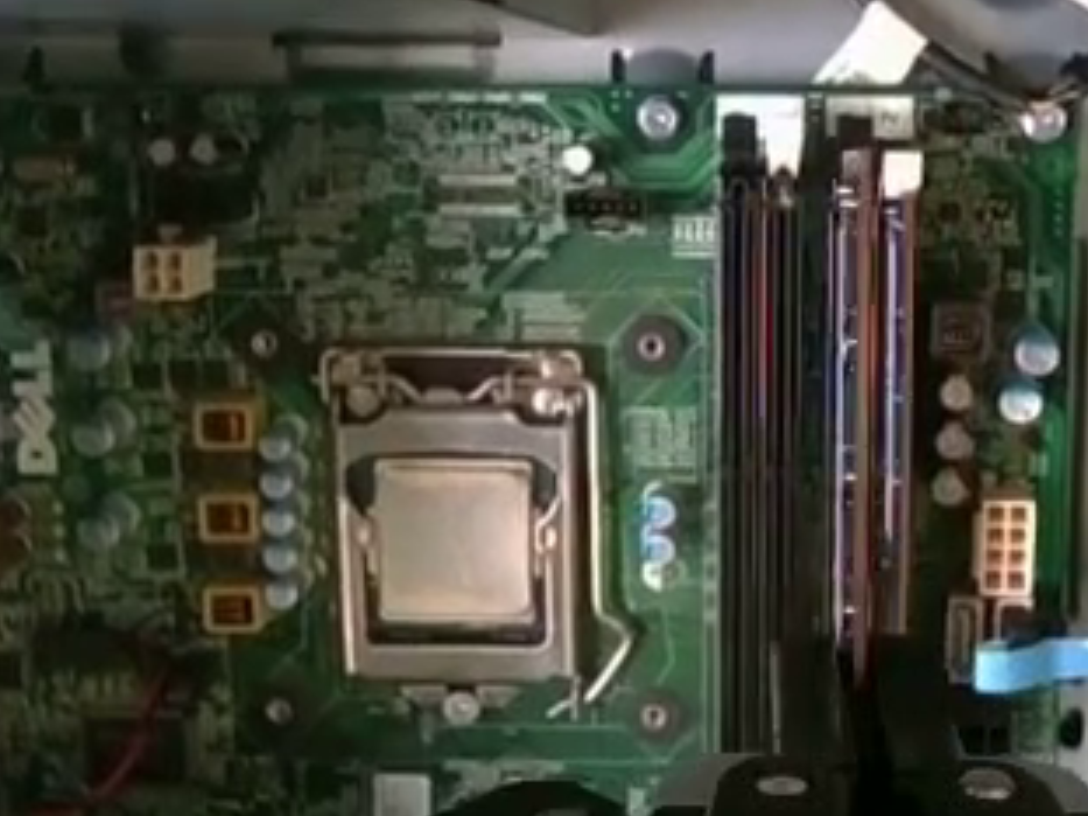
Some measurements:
1. Estimate the silver square processor at (453, 520)'s real width, not how big it looks in the image.
31 mm.
